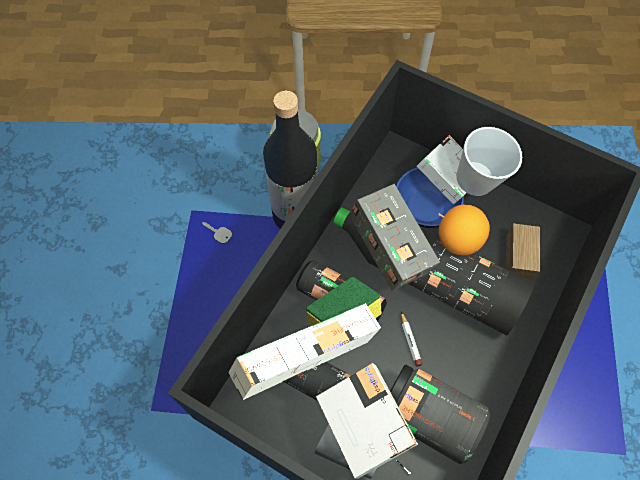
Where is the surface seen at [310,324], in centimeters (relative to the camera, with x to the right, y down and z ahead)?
(-1.3, 11.9, 89.6)

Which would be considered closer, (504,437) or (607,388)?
(504,437)

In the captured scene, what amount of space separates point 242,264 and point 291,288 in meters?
0.091

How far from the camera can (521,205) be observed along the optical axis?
1069 millimetres

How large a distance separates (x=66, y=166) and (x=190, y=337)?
39.3 cm

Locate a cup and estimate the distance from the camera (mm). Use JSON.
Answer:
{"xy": [489, 158], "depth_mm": 1001}

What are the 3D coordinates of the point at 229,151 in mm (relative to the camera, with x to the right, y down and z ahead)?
(-160, -156, 1122)

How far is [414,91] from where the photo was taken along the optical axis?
1.014 meters

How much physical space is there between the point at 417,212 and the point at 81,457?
63.3 cm

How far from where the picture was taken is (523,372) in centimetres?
94.7

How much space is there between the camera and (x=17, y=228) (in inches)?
41.65

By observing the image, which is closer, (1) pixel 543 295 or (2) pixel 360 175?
(1) pixel 543 295

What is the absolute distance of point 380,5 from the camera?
180.8 centimetres

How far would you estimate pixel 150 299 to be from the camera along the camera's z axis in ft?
3.290

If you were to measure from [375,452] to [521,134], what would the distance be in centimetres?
51.5

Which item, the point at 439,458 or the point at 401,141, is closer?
the point at 439,458

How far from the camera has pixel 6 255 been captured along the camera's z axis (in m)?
1.037

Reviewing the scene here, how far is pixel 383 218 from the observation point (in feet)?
2.914
